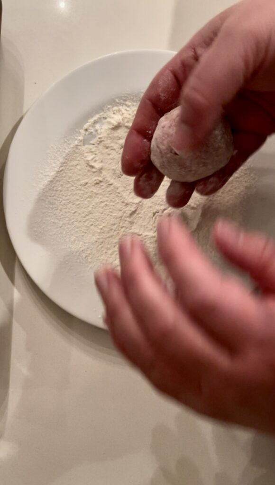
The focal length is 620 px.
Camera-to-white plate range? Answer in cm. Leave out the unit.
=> 51.8
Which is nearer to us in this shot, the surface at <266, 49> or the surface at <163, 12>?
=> surface at <266, 49>
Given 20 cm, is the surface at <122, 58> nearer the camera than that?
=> No.
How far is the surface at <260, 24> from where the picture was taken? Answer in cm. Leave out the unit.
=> 42.0
